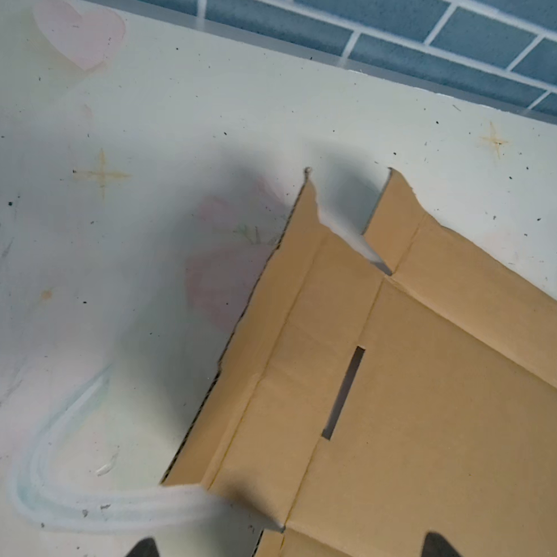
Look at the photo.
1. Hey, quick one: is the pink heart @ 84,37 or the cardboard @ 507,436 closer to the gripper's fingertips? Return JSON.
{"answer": "cardboard"}
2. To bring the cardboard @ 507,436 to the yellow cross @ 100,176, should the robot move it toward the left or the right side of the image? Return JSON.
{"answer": "left"}
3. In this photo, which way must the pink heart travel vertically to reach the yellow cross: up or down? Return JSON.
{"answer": "down"}
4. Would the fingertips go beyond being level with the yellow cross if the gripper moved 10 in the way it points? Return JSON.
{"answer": true}
